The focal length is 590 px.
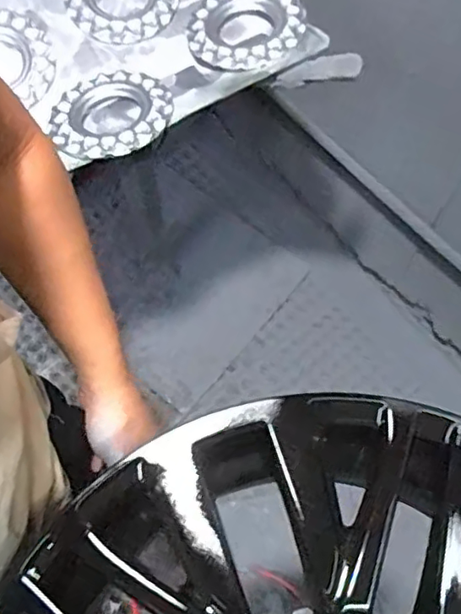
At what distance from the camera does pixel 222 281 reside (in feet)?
5.150

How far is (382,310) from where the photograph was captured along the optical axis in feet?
4.880

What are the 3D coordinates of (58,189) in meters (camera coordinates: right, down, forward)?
(-0.138, -0.095, 0.479)

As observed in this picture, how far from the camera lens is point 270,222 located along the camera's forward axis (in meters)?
1.607

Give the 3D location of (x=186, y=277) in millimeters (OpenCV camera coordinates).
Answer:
(-117, -79, 1571)

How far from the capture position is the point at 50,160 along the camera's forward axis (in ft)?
1.541

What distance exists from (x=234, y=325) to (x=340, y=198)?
16.06 inches

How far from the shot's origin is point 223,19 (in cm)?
90.1

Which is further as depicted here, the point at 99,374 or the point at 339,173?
the point at 339,173

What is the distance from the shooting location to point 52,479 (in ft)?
1.669

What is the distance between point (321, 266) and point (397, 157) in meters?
0.419

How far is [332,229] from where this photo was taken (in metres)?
1.554

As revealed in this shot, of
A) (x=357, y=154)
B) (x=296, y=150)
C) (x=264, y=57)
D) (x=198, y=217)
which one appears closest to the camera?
(x=264, y=57)

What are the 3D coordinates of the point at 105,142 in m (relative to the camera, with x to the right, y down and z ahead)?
(-0.159, -0.211, 0.765)

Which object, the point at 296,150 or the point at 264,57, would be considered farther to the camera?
the point at 296,150

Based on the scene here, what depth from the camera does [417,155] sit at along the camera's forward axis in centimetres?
116.6

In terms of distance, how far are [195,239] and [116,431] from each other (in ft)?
3.644

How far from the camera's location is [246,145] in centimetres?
159.6

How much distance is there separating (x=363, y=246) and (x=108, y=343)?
1.078 meters

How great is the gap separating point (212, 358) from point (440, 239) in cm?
62.0

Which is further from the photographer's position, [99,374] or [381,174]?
[381,174]

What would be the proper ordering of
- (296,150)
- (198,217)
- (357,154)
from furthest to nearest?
(198,217) > (296,150) > (357,154)

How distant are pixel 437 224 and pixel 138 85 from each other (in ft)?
2.126
